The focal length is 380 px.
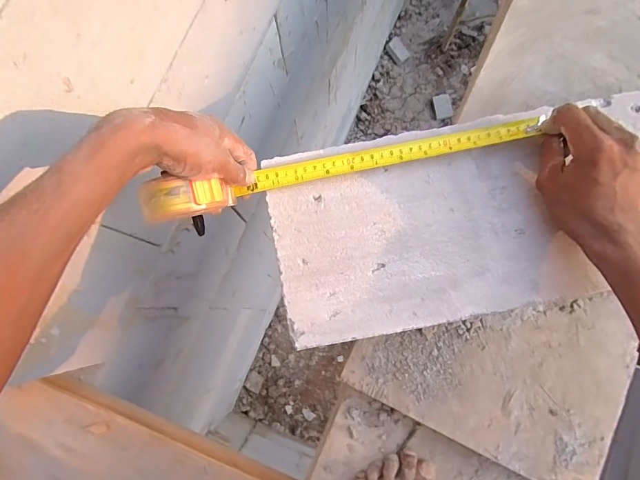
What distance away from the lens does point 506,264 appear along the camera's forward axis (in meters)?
0.37

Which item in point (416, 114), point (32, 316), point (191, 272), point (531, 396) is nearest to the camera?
point (32, 316)

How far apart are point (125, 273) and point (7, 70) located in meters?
0.32

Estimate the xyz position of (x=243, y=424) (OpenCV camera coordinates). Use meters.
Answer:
(-0.413, 1.001, 2.077)

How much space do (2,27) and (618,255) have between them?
520 millimetres

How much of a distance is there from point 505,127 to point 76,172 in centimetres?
38.2

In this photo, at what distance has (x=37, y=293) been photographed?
23.3 cm

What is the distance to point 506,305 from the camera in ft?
1.20

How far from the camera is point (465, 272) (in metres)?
0.37

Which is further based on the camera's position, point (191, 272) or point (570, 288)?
point (191, 272)

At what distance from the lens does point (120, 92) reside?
0.43m

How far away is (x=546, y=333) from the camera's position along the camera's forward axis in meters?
0.45

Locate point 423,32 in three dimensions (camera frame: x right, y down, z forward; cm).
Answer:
(64.3, -129.8, 238.9)

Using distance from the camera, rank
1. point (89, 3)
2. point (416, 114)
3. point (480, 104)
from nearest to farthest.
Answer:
1. point (89, 3)
2. point (480, 104)
3. point (416, 114)

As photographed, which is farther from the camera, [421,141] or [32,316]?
[421,141]

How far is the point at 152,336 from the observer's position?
76.1 centimetres

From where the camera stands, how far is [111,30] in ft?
1.29

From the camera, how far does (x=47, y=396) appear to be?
54.7cm

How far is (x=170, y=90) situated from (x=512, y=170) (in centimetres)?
44.3

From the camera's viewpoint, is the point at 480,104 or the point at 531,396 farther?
the point at 480,104

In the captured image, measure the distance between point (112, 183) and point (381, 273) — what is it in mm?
243

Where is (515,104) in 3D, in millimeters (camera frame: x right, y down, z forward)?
(260, -180, 509)

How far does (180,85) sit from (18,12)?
0.24 meters
